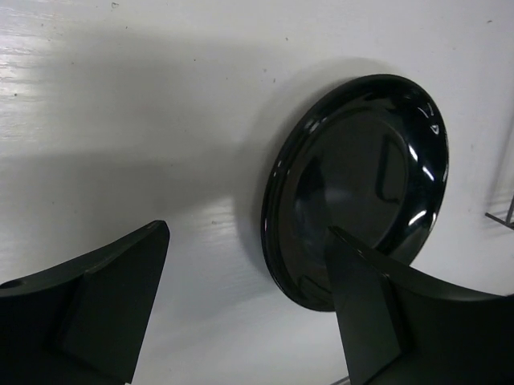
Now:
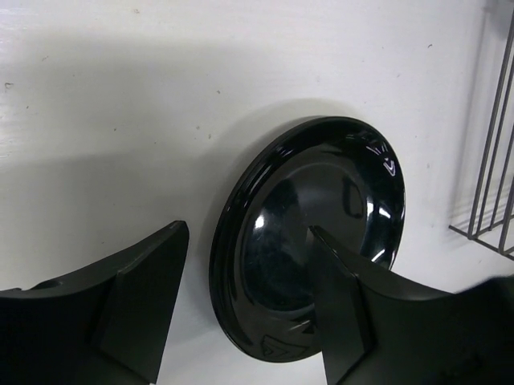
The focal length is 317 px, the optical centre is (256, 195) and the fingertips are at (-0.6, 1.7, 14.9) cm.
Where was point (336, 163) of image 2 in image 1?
[380, 119]
